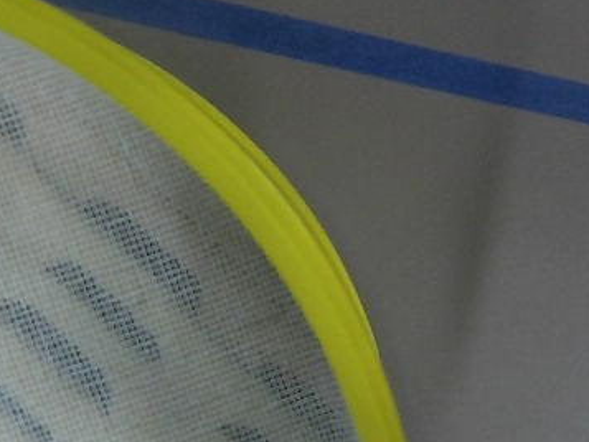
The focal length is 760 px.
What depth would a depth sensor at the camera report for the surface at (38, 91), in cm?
15.2 centimeters.
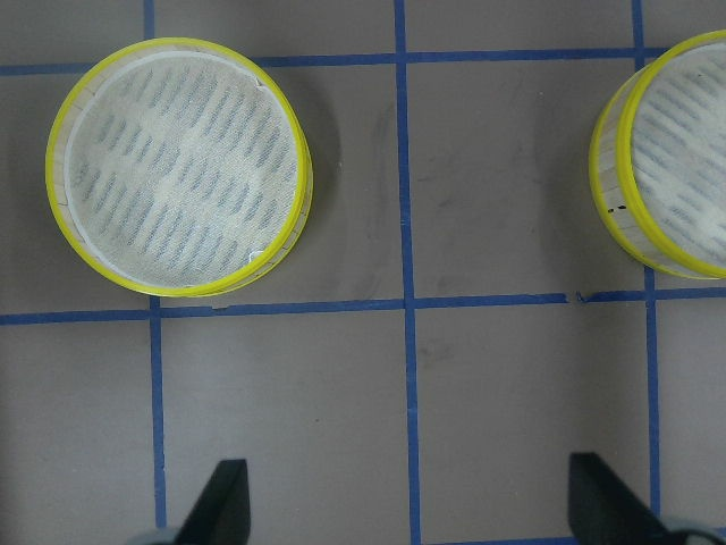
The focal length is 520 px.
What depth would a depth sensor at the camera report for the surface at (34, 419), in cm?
49.9 centimeters.
